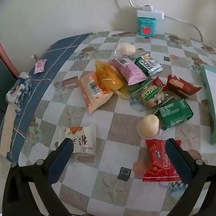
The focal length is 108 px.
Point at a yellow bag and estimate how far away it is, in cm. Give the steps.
Pixel: (107, 77)
Opposite edges: (98, 82), (120, 75)
Size in the image = sqrt((120 - 98)**2 + (82 - 75)**2) = 23 px
Actual size ~ 5.0 cm
Depth = focal length * actual size / size in the image = 108 * 5.0 / 23 = 23.5 cm
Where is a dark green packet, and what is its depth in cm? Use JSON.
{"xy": [175, 114], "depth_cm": 18.1}
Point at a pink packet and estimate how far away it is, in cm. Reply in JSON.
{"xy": [128, 70], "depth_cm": 23.0}
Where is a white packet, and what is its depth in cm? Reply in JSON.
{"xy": [80, 139], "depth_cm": 18.4}
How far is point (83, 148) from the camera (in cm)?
17.7
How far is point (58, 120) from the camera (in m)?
0.234
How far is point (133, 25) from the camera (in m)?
0.406
